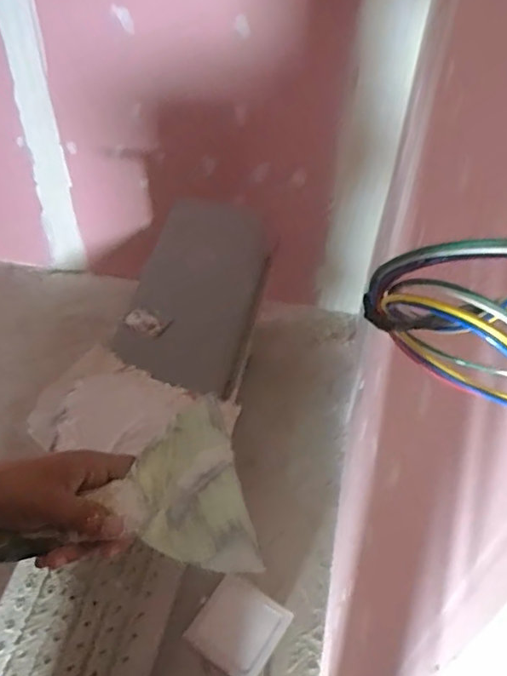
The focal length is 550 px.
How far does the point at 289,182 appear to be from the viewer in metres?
2.29

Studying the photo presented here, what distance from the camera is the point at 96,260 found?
2528 mm

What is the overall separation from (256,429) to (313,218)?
3.039 feet

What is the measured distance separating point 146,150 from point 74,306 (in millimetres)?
801

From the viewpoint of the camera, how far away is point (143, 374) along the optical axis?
147.5cm

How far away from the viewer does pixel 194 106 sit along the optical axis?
2.12m

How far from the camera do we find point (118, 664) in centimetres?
125.1

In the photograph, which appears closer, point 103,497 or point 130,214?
point 103,497

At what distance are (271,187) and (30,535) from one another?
206.4 centimetres

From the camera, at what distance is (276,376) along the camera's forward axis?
2.31 meters

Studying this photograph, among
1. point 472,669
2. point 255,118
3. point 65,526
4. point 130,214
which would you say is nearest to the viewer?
point 65,526

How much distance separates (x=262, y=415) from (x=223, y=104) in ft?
3.91

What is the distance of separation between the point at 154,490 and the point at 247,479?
1638 millimetres

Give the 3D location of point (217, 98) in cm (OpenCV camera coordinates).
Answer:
(-13.2, -88.3, 212.3)

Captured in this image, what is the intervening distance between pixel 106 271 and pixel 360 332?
3.850 ft

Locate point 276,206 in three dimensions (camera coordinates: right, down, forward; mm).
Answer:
(96, -543, 2341)

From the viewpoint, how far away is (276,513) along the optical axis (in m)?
1.84

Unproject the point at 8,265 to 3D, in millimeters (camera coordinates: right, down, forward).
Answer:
(-1138, -334, 2597)

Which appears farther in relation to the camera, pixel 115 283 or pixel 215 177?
pixel 115 283

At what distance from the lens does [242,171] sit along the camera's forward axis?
2.25 meters

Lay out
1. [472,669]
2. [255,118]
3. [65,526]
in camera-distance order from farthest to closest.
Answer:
1. [255,118]
2. [472,669]
3. [65,526]

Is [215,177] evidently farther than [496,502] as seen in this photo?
Yes

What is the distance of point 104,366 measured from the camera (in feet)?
4.83
